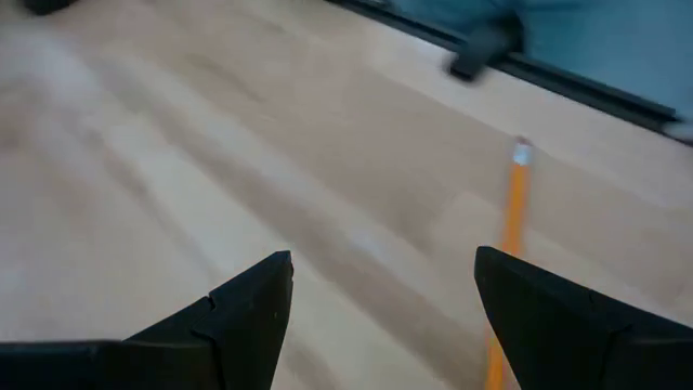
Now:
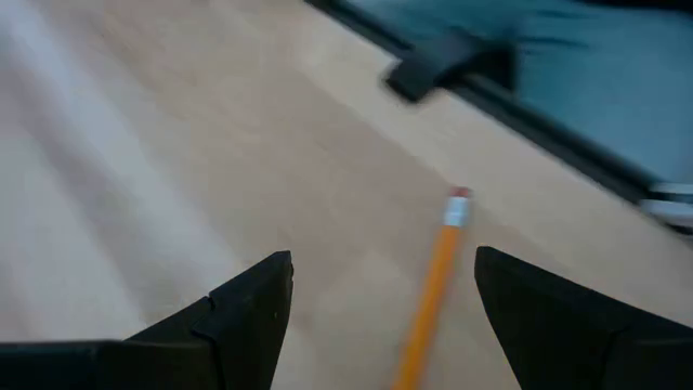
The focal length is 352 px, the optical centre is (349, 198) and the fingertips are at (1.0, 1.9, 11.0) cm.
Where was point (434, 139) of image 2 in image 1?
[493, 105]
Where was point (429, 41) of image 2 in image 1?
[475, 35]
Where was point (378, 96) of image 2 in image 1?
[443, 81]
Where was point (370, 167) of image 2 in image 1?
[448, 132]
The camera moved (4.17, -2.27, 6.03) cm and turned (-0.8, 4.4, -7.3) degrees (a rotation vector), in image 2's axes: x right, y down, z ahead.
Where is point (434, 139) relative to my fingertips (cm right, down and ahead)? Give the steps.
In image 1: (493, 105)
Lens distortion: small
Corrected for the turn = (493, 105) rotated by (0.8, -4.4, 7.3) degrees = (473, 119)
Parallax in x = 473 - 434 = 39 px
Pixels from centre = 473 - 349 = 124 px
Depth = (focal length * move right - pixels from centre * move ahead) / parallax = (352 * 4.17 - 124 * 6.03) / 39 = (1467.84 - 747.72) / 39 = 720.12 / 39 = 18.5 cm
Right of the camera = (x - centre x) * depth / focal length = (434 - 349) * 18.5 / 352 = 4.5 cm
Down from the camera = (y - centre y) * depth / focal length = (139 - 198) * 18.5 / 352 = -3.1 cm
From the fingertips = (right, down, depth) - fingertips = (4.5, -3.1, 18.5) - (1.0, 1.9, 11.0) = (3.5, -5.0, 7.5) cm
Between the fingers? no
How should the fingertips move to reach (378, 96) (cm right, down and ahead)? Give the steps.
In image 1: (443, 81)
Lens distortion: small
Corrected for the turn = (443, 81) rotated by (0.8, -4.4, 7.3) degrees = (429, 89)
Parallax in x = 429 - 378 = 51 px
Pixels from centre = 429 - 349 = 80 px
Depth = (focal length * move right - pixels from centre * move ahead) / parallax = (352 * 4.17 - 80 * 6.03) / 51 = (1467.84 - 482.4) / 51 = 985.44 / 51 = 19.3 cm
Right of the camera = (x - centre x) * depth / focal length = (378 - 349) * 19.3 / 352 = 1.6 cm
Down from the camera = (y - centre y) * depth / focal length = (96 - 198) * 19.3 / 352 = -5.6 cm
From the fingertips = (right, down, depth) - fingertips = (1.6, -5.6, 19.3) - (1.0, 1.9, 11.0) = (0.6, -7.5, 8.3) cm
Between the fingers? no
